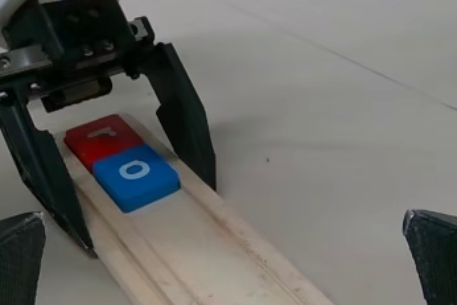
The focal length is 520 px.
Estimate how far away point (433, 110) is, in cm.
31.7
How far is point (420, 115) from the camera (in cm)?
31.3
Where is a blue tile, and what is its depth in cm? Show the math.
Pixel: (136, 177)
Endpoints: (105, 190), (167, 162)
Size in the image = sqrt((167 - 105)**2 + (190 - 162)**2) = 68 px
True size ~ 3.4 cm
Distance = focal length * true size / size in the image = 520 * 3.4 / 68 = 26.0 cm
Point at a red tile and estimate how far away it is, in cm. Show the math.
Pixel: (101, 137)
Endpoints: (74, 152), (127, 125)
Size in the image = sqrt((127 - 74)**2 + (152 - 125)**2) = 59 px
True size ~ 3.3 cm
Distance = focal length * true size / size in the image = 520 * 3.3 / 59 = 29.1 cm
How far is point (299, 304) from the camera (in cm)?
20.1
